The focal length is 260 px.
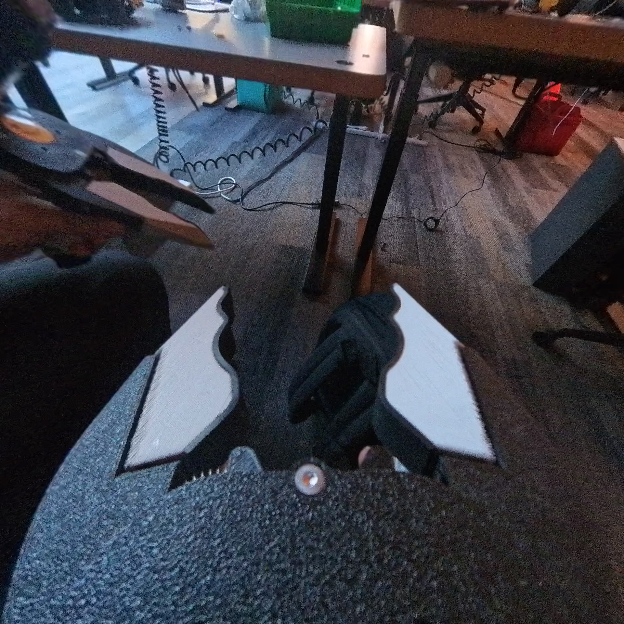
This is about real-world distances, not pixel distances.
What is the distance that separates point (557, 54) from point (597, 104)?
4.957m

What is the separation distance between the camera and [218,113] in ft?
7.013

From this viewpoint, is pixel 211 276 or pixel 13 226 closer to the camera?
pixel 13 226

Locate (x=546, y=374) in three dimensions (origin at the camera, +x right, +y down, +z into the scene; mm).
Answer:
(799, 213, 891)

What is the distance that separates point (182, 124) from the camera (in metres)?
1.931

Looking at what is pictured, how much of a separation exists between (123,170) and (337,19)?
0.650 m

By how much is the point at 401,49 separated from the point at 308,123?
1.528 m

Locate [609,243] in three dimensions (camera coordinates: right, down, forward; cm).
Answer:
(105.3, -24.1, 92.8)

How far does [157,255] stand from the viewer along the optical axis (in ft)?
3.583

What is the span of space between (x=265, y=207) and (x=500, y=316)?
1.194 meters

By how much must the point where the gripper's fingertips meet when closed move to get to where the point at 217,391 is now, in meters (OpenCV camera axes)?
(-0.026, 0.036, -0.078)

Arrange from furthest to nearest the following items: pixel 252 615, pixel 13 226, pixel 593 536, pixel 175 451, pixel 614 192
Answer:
pixel 614 192
pixel 593 536
pixel 13 226
pixel 175 451
pixel 252 615

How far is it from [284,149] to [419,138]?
1181 millimetres

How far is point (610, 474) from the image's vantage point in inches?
28.02

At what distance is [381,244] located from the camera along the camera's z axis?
1.266 m

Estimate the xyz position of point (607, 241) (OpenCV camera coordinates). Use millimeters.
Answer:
(1047, -248, 928)

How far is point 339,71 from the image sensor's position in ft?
1.429

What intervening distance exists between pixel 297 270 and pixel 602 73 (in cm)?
89.3

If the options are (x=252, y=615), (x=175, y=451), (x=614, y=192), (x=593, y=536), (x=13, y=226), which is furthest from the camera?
(x=614, y=192)

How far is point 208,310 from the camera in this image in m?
0.110

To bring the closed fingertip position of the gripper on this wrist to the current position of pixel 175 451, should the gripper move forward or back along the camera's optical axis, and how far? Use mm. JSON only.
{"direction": "back", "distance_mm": 93}

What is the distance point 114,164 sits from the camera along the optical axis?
23.2 cm

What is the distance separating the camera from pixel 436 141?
7.049 feet

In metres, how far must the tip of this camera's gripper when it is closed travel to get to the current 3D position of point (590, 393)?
1.187

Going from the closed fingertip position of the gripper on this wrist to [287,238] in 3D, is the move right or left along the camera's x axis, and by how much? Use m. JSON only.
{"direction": "left", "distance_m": 0.114}

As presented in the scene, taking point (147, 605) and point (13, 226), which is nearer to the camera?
point (147, 605)

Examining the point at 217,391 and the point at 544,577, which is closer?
the point at 544,577
